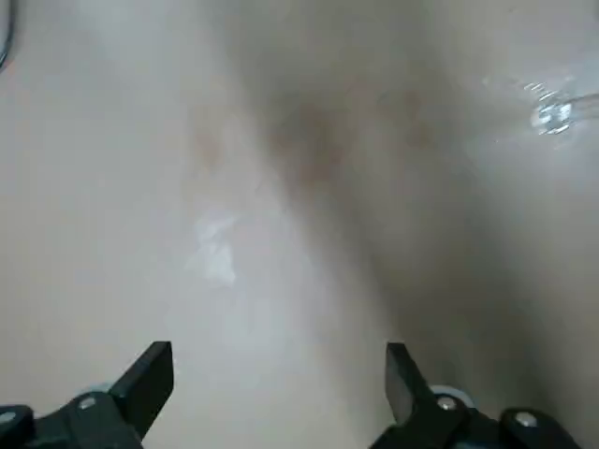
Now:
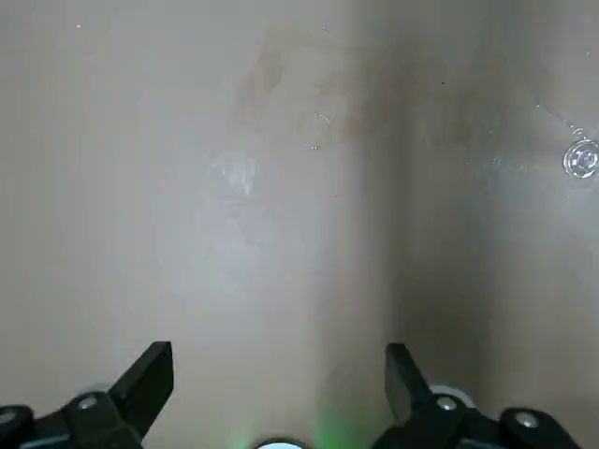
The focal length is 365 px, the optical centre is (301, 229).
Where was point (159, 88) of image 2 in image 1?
[97, 209]
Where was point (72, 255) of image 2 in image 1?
hidden
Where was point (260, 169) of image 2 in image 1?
[232, 250]
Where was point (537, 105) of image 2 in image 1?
[483, 79]
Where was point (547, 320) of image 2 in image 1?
[581, 284]
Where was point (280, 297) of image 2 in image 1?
[303, 369]
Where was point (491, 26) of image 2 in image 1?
[407, 22]
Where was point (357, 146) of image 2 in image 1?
[321, 188]
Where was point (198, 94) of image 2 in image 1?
[139, 199]
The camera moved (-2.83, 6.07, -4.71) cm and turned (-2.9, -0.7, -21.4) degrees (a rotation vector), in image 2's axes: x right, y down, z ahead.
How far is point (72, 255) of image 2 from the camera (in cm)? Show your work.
Match in image 1: hidden, so can't triangulate
Depth by eye ≈ 61.9 cm
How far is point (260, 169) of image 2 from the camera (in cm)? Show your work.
Match in image 1: (232, 250)
Lens distortion: small
With the camera's turn undone = (232, 250) rotated by (2.9, 0.7, 21.4) degrees = (237, 206)
Shift in y = 206 - 169 = 37 px
Pixels from centre = 206 - 229 = -23 px
Depth = (focal length × move down - pixels from centre × move ahead) / shift = (365 × 6.07 - (-23) × (-4.71)) / 37 = (2215.55 - 108.33) / 37 = 2107.22 / 37 = 57.0 cm
